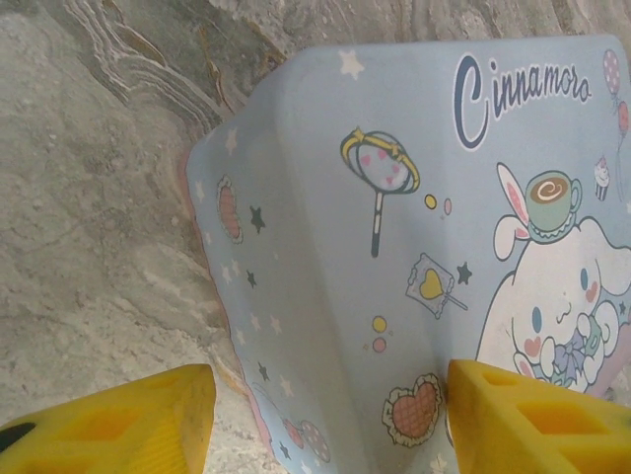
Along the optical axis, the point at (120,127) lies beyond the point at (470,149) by 21 millimetres.
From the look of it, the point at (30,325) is 106 millimetres from the camera.
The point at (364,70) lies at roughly 79 millimetres from the camera.
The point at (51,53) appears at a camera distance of 110 millimetres.
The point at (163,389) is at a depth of 76 millimetres.
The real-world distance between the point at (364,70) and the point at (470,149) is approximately 37 millimetres.
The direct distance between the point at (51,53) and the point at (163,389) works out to 101 millimetres.
